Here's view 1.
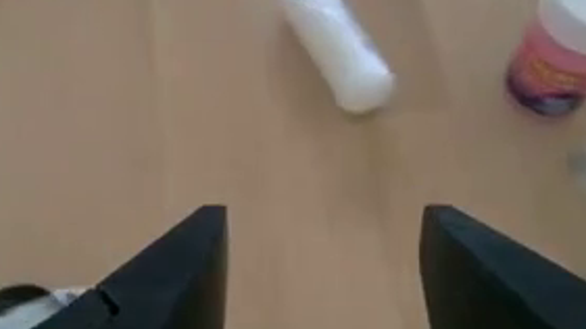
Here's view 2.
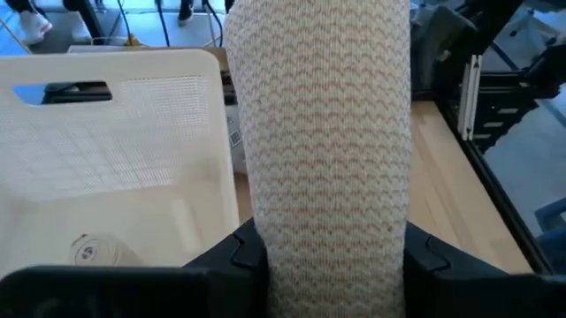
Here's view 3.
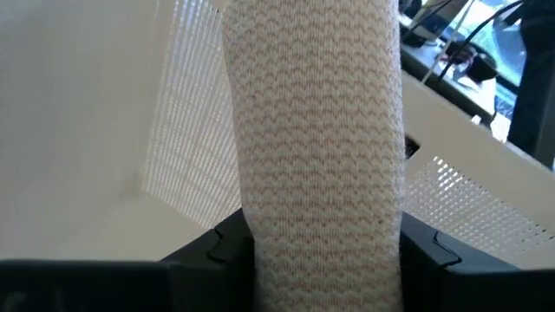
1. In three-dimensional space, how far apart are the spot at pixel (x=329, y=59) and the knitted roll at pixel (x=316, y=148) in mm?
The straight-line distance between the spot at pixel (x=329, y=59) and the knitted roll at pixel (x=316, y=148) is 21 millimetres.
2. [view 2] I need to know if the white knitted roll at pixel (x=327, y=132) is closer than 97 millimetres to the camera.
yes
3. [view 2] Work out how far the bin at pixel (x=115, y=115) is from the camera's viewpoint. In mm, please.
The depth of the bin at pixel (x=115, y=115) is 307 millimetres.
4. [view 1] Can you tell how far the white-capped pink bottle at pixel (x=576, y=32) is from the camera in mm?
Looking through the camera, the white-capped pink bottle at pixel (x=576, y=32) is about 266 millimetres away.
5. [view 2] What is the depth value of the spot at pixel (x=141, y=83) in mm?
The camera depth at the spot at pixel (x=141, y=83) is 283 millimetres.
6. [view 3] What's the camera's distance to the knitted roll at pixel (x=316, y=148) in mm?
From the lens, the knitted roll at pixel (x=316, y=148) is about 66 millimetres away.
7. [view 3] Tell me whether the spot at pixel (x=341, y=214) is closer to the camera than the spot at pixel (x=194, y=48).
yes
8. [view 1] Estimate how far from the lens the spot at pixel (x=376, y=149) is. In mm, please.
The spot at pixel (x=376, y=149) sits 329 millimetres from the camera.
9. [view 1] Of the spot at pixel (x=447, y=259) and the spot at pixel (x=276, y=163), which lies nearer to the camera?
Out of the spot at pixel (x=447, y=259) and the spot at pixel (x=276, y=163), closest to the camera is the spot at pixel (x=447, y=259).
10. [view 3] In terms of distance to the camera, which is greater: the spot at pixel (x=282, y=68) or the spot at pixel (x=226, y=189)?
In terms of distance to the camera, between the spot at pixel (x=282, y=68) and the spot at pixel (x=226, y=189) the larger belongs to the spot at pixel (x=226, y=189).
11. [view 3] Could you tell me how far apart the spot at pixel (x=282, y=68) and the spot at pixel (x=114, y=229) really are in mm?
The spot at pixel (x=114, y=229) lies at a distance from the spot at pixel (x=282, y=68) of about 230 millimetres.
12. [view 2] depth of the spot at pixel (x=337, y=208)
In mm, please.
The spot at pixel (x=337, y=208) lies at roughly 64 millimetres from the camera.
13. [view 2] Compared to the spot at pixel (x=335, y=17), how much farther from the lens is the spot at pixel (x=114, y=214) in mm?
Measured from the camera, the spot at pixel (x=114, y=214) sits behind the spot at pixel (x=335, y=17) by 322 millimetres.
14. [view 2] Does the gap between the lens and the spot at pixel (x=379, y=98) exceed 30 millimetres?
yes
